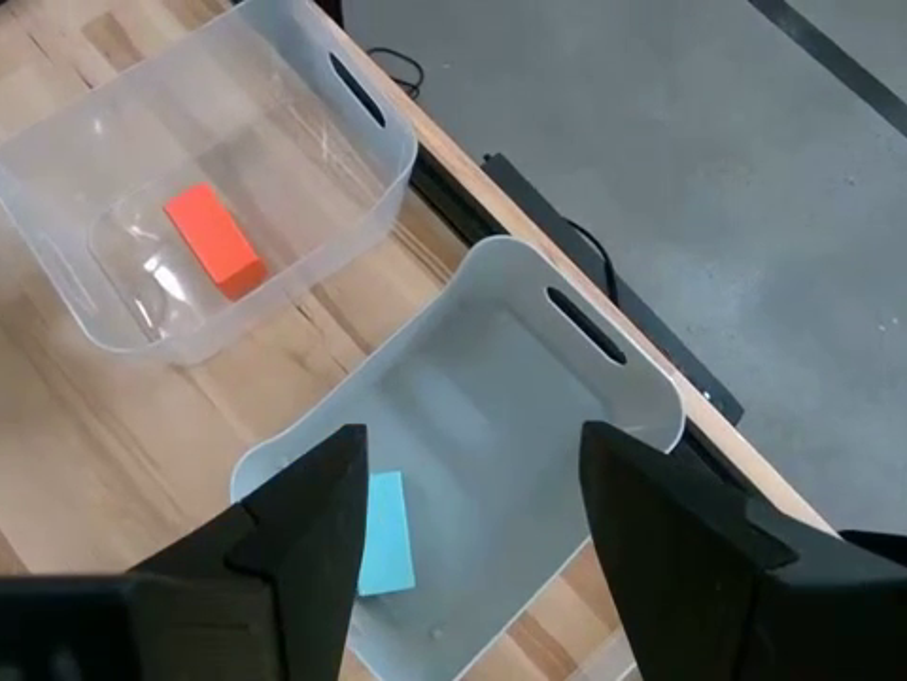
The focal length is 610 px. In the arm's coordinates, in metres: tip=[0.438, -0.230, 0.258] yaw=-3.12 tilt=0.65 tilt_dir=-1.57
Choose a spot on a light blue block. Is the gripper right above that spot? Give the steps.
Light blue block: pixel (388, 576)
Where the gripper would land: (435, 501)
Error right in the picture ≈ -0.026 m
Error up in the picture ≈ -0.039 m
Picture right, in the arm's axes = (cos(yaw), sin(yaw)) = (cos(-3.12), sin(-3.12)) = (-1.000, -0.022)
Picture up, in the arm's axes = (-sin(yaw), cos(yaw)) = (0.022, -1.000)
Move = error right × picture right + error up × picture up = -0.026 × (-1.000, -0.022) + (-0.039) × (0.022, -1.000) = (0.025, 0.040) m
New position = tip + move = (0.438, -0.230) + (0.025, 0.040) = (0.463, -0.190) m
Distance to move = √(0.025² + 0.040²) = 0.047 m
Lined up (within 0.02 m)? 0.047 ≥ 0.02, so no
